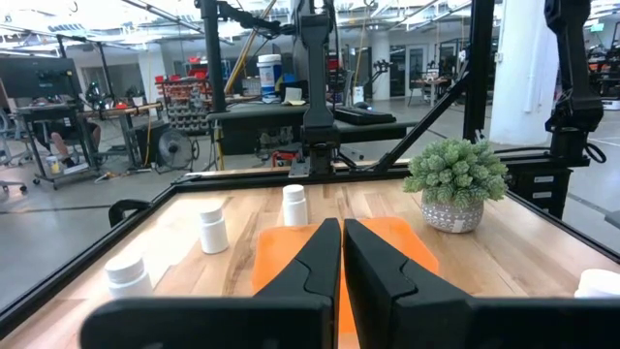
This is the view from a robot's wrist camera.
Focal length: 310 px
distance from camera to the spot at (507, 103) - 2.93 metres.
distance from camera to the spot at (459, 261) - 0.39 metres.
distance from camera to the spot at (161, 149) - 3.31 metres.
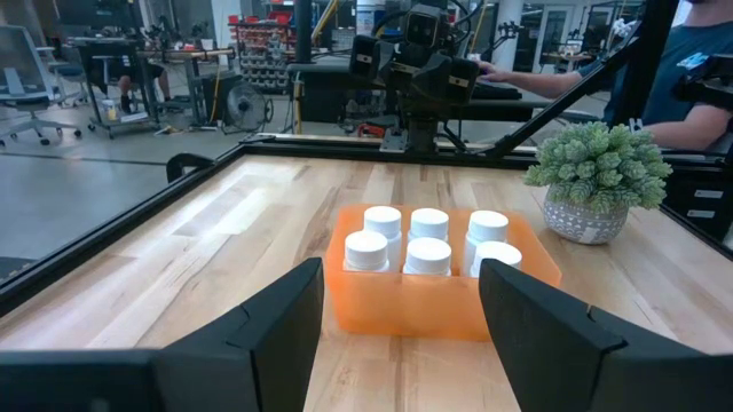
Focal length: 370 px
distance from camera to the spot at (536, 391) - 0.08 metres.
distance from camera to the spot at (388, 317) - 0.30 metres.
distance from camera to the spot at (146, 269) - 0.38 metres.
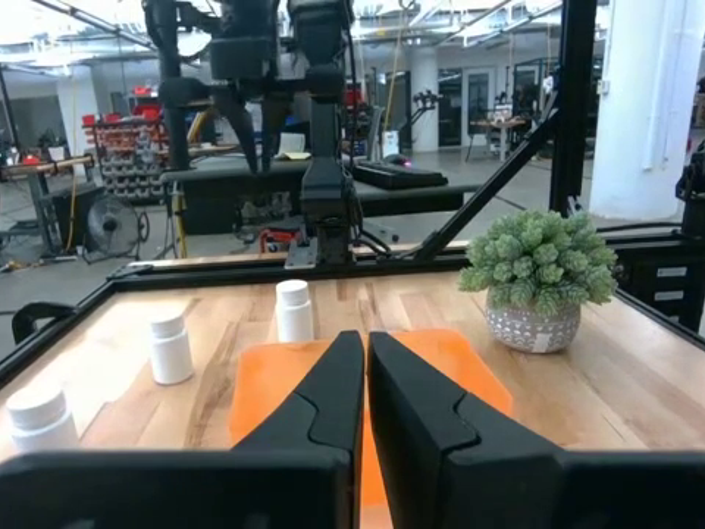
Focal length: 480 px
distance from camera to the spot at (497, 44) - 3.76 metres.
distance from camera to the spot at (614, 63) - 2.93 metres.
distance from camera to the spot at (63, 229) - 3.28 metres.
